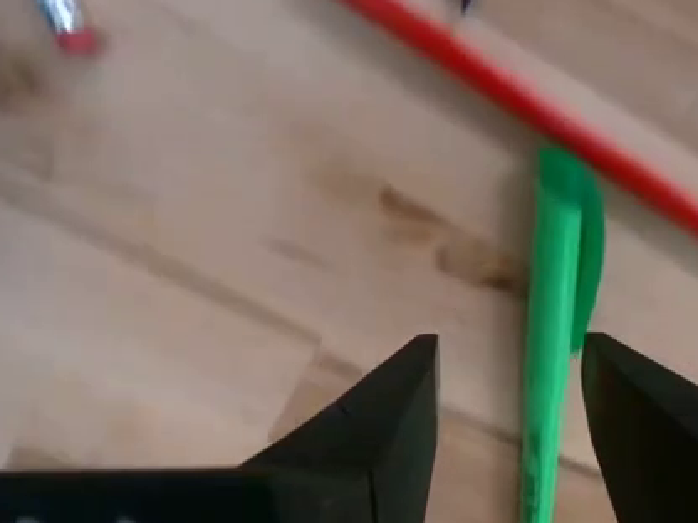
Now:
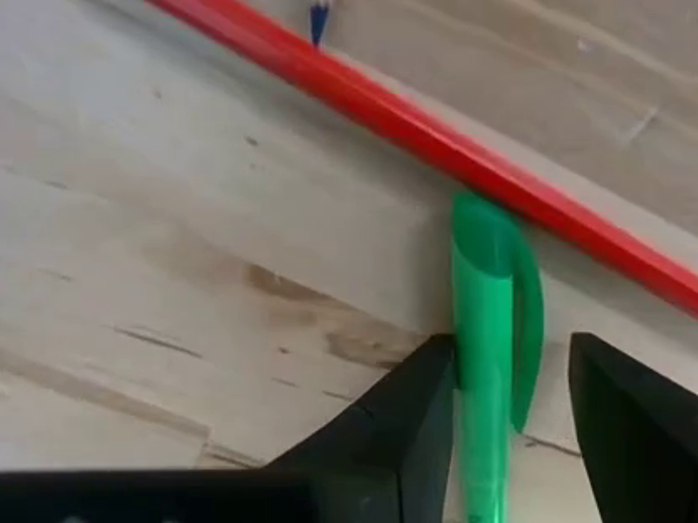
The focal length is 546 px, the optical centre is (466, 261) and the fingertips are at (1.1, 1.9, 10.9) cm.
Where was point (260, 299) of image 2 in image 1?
[386, 219]
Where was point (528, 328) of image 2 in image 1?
[589, 258]
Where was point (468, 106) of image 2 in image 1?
[566, 66]
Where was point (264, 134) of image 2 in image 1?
[400, 90]
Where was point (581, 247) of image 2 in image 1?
[640, 191]
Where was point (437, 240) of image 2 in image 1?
[526, 180]
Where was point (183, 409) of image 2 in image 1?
[302, 317]
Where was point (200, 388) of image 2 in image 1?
[321, 297]
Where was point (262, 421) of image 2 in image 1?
[371, 330]
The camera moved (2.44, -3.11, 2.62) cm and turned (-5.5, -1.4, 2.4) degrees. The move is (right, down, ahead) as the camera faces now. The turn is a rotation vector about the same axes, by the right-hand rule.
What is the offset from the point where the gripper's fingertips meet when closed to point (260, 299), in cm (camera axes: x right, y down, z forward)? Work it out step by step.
Match in image 1: (386, 219)
Lens distortion: small
Corrected for the turn = (386, 219) rotated by (5.5, 1.4, -2.4) degrees = (396, 169)
Parallax in x = 396 - 260 = 136 px
Pixels from centre = 396 - 466 = -70 px
Depth = (focal length * move right - pixels from centre * move ahead) / parallax = (546 * 2.44 - (-70) * 2.62) / 136 = (1332.24 - (-183.4)) / 136 = 1515.64 / 136 = 11.1 cm
Right of the camera = (x - centre x) * depth / focal length = (260 - 466) * 11.1 / 546 = -4.2 cm
Down from the camera = (y - centre y) * depth / focal length = (299 - 261) * 11.1 / 546 = 0.8 cm
From the fingertips = (right, down, depth) - fingertips = (-4.2, 0.8, 11.1) - (1.1, 1.9, 10.9) = (-5.3, -1.1, 0.2) cm
Between the fingers? no
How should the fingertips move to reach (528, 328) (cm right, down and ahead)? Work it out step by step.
Match in image 1: (589, 258)
Lens distortion: small
Corrected for the turn = (589, 258) rotated by (5.5, 1.4, -2.4) degrees = (602, 200)
Parallax in y = 200 - 328 = -128 px
Pixels from centre = 200 - 261 = -61 px
Depth = (focal length * move down - pixels from centre * move ahead) / parallax = (546 * (-3.11) - (-61) * 2.62) / (-128) = (-1698.06 - (-159.82)) / (-128) = -1538.24 / (-128) = 12.0 cm
Right of the camera = (x - centre x) * depth / focal length = (528 - 466) * 12.0 / 546 = 1.4 cm
Down from the camera = (y - centre y) * depth / focal length = (328 - 261) * 12.0 / 546 = 1.5 cm
From the fingertips = (right, down, depth) - fingertips = (1.4, 1.5, 12.0) - (1.1, 1.9, 10.9) = (0.3, -0.4, 1.1) cm
Between the fingers? maybe
